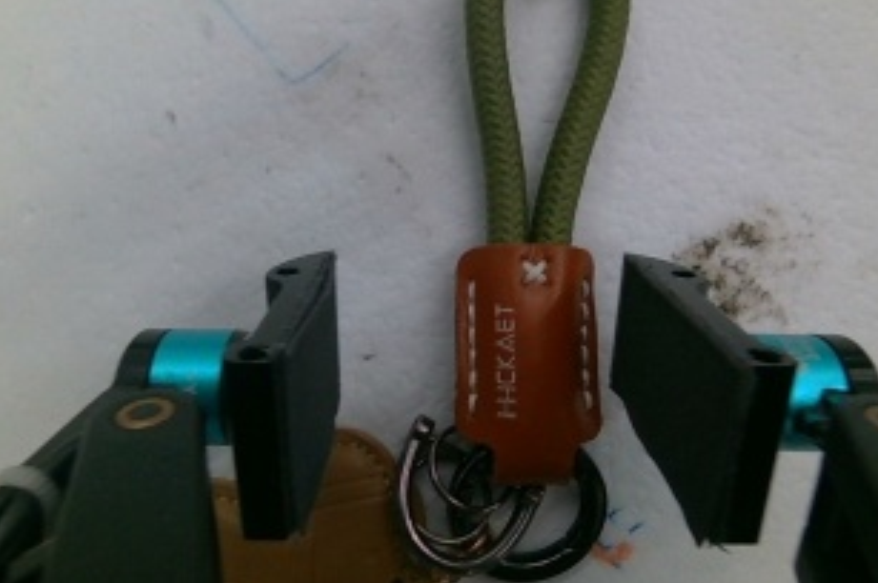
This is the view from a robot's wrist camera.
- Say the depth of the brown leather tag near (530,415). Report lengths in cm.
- Looks like 10.0 centimeters.
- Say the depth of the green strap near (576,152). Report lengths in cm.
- Looks like 10.8 centimeters.
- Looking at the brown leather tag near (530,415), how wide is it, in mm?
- 23 millimeters or so.
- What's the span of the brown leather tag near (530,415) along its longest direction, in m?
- Looks like 0.039 meters.
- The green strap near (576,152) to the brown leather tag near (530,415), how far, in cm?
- I'd say 4.6 centimeters.
